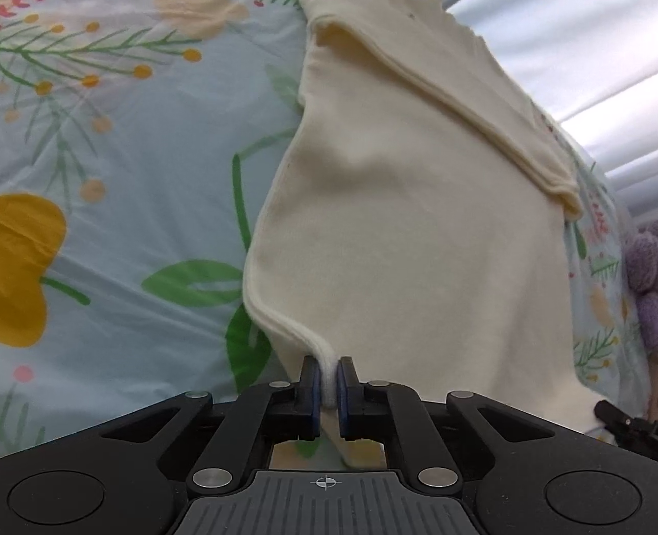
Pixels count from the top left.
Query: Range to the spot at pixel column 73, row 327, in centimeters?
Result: 15.1 cm.
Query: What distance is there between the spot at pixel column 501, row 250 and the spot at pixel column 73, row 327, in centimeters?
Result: 34.1 cm.
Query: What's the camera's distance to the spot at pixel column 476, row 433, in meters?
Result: 0.073 m.
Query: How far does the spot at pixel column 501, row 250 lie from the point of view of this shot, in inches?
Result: 13.2 in.
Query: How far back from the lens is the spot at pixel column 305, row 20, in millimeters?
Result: 303 mm.
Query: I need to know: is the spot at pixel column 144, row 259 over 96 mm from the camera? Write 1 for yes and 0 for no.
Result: 1
